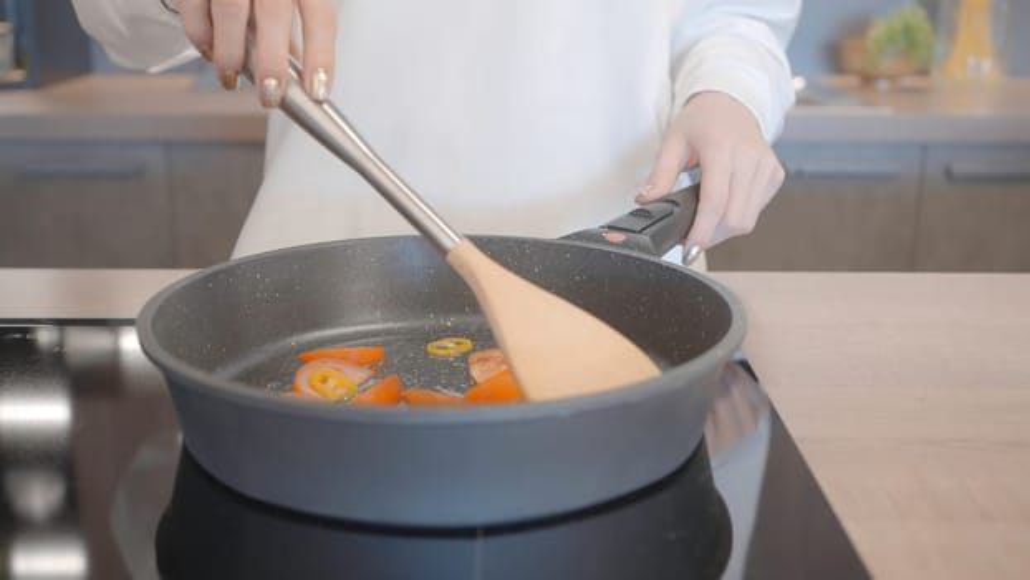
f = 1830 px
Which object has the greater depth, point 388,63 or the wooden spatula?
point 388,63
How far does the frying pan lie from the point of view of this shot, in cm? Digits only.
77.5
Estimate the camera's range to the spatula metal handle seen at 363,159. Give it in cm. Digits only.
90.2
how far between the wooden spatula seen at 499,292 and the spatula metal handle seen at 363,159
Give it in cm. Digits only.
9.5
How much more distant from the viewpoint is point 436,63 than point 716,478, in cm? Digits only.
47.6
Quick check: how far is the pan rim seen at 429,415 from the frying pan seen at 436,444, in cm? Digits only.
2.1
If I'm looking through this camera, how far away is the pan rim, in cm? Digits only.
75.9
the depth at point 941,343, in cm? Digits only.
109.7
